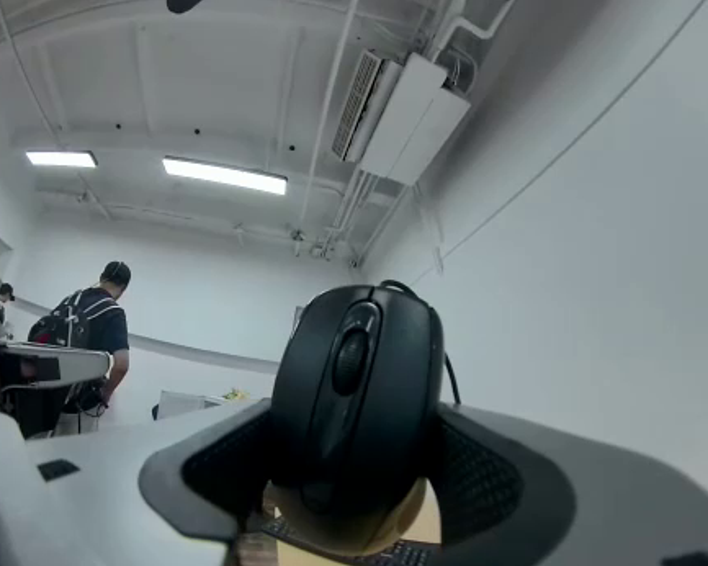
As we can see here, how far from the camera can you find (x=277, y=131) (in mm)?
2110

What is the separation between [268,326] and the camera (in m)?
2.928

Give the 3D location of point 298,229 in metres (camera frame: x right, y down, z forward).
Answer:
(-0.630, -0.606, 2.720)

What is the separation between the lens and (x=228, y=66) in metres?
1.516

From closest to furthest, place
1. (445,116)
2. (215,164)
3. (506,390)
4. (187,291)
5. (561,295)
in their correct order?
(561,295) < (506,390) < (445,116) < (215,164) < (187,291)

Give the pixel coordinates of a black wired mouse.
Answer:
[357,411]

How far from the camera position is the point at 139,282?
100.84 inches

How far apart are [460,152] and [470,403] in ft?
5.733

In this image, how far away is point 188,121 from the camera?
1.911m

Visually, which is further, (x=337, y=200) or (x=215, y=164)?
(x=337, y=200)

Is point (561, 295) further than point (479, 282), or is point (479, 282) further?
point (479, 282)

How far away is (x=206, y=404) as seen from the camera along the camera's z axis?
5.243 feet

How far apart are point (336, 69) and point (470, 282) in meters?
1.592

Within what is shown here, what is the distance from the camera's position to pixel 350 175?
2.456m

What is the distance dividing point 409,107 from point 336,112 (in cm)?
84.1

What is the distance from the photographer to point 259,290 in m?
3.055

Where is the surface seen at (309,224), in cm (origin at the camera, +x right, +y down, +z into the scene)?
(-57.5, -76.1, 313.5)

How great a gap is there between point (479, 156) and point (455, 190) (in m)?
0.313
